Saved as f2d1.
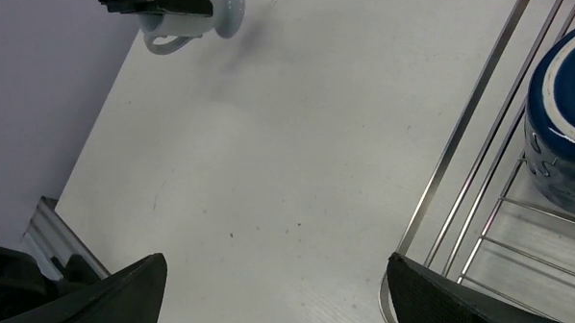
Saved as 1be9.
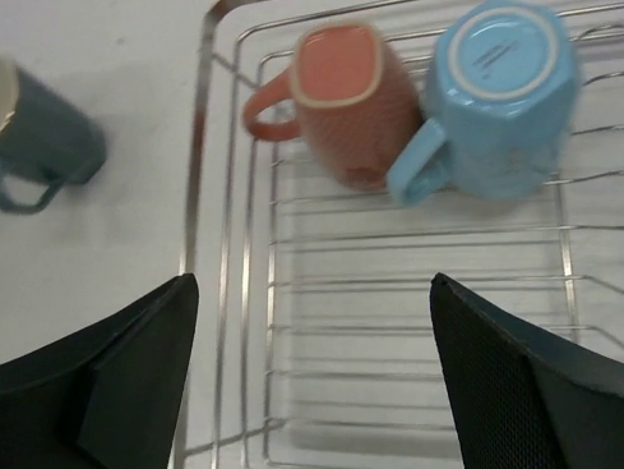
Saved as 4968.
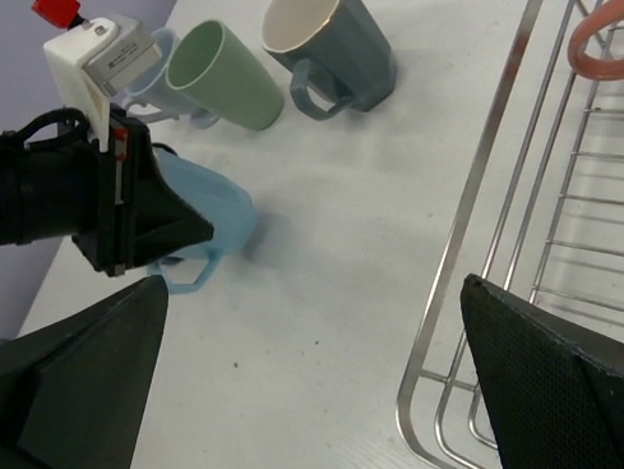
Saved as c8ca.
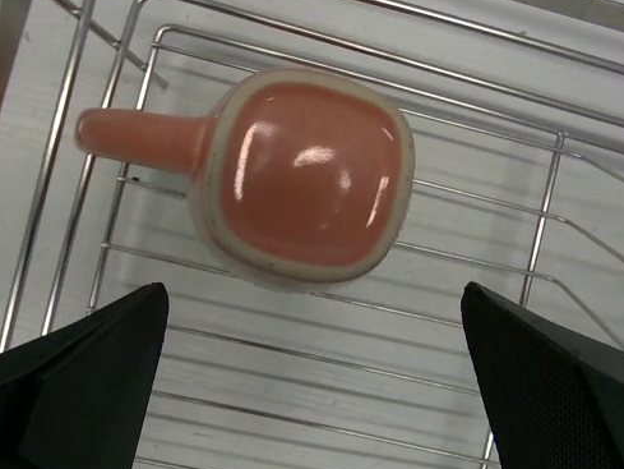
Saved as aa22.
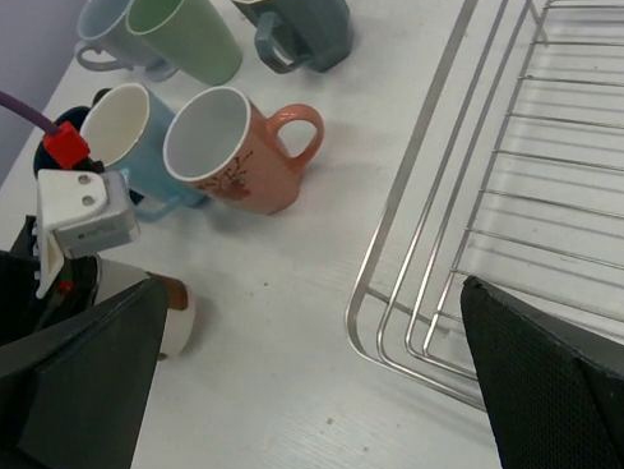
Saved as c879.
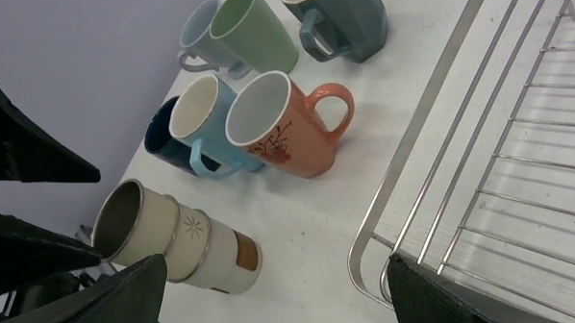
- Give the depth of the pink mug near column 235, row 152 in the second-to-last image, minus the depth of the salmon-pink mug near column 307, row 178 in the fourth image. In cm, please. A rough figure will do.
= 23
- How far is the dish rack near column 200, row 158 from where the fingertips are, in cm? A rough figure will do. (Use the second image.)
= 17
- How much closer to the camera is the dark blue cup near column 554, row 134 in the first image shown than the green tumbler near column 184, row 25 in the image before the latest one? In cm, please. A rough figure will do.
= 29
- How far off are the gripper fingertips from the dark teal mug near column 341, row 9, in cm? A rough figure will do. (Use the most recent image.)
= 31
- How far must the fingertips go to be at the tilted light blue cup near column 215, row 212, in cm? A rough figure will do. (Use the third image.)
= 27
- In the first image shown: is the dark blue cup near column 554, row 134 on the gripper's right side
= yep
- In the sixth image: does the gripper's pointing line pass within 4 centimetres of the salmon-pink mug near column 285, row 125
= nope
